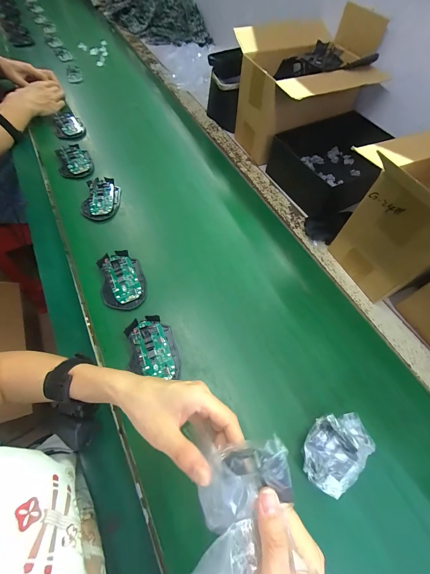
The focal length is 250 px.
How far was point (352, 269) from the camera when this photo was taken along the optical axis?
0.437 m

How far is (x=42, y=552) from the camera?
18.3 cm

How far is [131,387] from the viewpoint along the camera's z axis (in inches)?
9.83

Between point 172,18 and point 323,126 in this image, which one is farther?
point 172,18

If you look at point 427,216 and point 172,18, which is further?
point 172,18

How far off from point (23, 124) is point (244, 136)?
666 millimetres

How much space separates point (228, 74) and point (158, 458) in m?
0.856

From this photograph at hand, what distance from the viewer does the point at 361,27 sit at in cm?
52.0

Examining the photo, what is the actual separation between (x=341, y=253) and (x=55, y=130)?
33.42 inches

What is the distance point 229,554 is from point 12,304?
3.731 ft

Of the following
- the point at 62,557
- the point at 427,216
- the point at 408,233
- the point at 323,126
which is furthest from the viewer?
the point at 323,126

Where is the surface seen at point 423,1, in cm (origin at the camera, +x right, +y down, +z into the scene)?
(44.9, -61.3, 52.9)

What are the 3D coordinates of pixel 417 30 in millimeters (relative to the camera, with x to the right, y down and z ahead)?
(463, -586, 563)

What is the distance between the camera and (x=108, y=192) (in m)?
0.557

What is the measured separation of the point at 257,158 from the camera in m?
0.602

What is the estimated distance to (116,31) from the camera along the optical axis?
1.207 metres

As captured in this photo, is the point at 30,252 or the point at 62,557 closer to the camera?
the point at 62,557

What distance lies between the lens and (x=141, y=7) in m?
1.116

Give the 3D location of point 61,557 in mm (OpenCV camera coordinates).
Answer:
(-118, 207, 189)

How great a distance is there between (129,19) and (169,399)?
68.60 inches

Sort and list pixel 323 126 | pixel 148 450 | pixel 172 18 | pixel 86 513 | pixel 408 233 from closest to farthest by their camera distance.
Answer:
1. pixel 86 513
2. pixel 408 233
3. pixel 148 450
4. pixel 323 126
5. pixel 172 18

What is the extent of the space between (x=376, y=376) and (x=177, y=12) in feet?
4.866

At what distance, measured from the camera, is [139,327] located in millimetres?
395
